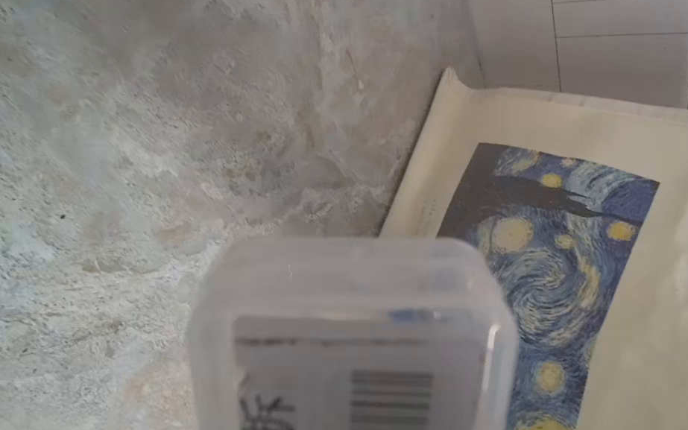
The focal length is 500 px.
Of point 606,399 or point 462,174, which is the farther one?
point 462,174

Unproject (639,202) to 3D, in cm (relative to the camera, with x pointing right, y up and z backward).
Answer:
(19.9, 0.8, -33.4)

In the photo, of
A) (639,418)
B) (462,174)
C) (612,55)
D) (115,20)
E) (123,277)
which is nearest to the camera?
(115,20)

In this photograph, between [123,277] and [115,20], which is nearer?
[115,20]

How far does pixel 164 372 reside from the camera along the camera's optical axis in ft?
0.93

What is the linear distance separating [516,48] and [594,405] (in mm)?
367

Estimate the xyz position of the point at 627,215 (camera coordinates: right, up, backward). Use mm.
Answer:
(191, 0, -334)

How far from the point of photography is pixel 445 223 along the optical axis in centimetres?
39.6

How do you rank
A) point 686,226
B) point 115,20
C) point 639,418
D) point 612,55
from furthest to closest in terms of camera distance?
point 612,55 → point 686,226 → point 639,418 → point 115,20

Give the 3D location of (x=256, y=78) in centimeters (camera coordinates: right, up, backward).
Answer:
(-5.3, 7.6, -29.8)

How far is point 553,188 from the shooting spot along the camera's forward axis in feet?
1.20

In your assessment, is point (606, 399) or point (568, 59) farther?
point (568, 59)

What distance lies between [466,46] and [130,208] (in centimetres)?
37.6

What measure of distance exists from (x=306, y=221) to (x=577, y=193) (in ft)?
0.64

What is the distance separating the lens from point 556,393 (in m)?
0.31

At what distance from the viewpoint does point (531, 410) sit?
1.036ft

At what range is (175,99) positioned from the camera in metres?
0.26

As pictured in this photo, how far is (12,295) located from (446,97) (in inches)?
14.30

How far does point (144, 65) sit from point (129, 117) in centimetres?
2.5

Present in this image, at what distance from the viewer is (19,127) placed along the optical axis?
206 mm

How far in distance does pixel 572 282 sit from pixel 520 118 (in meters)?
0.15

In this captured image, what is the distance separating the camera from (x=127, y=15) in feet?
0.76

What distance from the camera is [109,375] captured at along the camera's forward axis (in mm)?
256
